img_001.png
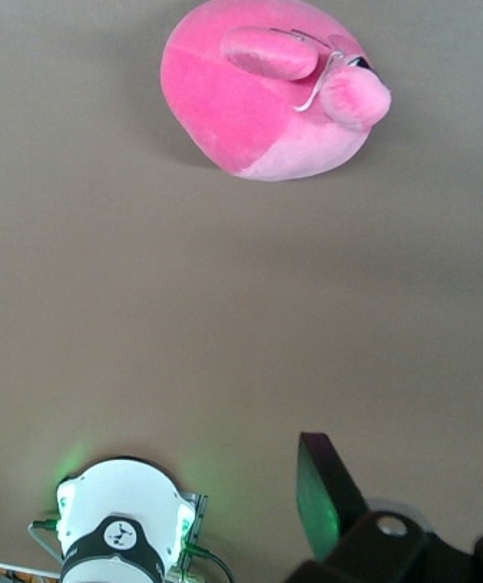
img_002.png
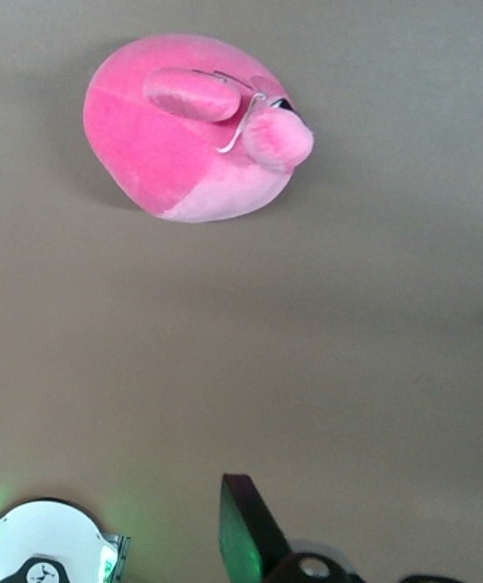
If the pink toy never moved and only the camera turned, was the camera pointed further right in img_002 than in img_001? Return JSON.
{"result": "yes"}
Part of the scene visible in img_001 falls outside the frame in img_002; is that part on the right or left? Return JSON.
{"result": "left"}
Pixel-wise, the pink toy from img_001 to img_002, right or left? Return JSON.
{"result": "left"}
